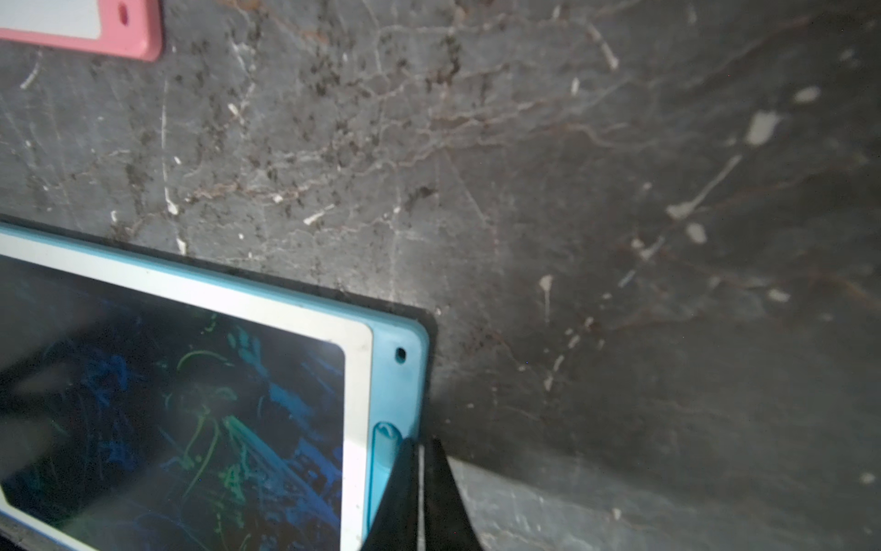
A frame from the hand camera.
Gripper needs to go left or right to reach the blue tablet @ (209, 404)?
A. left
B. right

A

camera to the blue tablet @ (209, 404) distance pls
A. 5.7 centimeters
B. 11.8 centimeters

B

